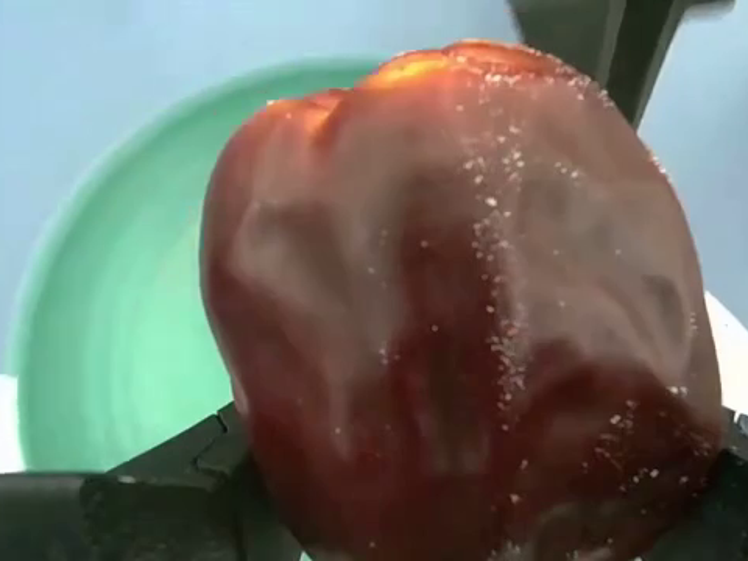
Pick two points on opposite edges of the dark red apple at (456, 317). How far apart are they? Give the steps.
Real size ≈ 6.7 cm
Edges: (226, 363), (698, 270)
Apparent size = √((698 − 226)² + (363 − 270)²) = 481 px
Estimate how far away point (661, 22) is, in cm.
16.3
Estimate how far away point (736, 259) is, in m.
0.26
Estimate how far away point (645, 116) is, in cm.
29.5
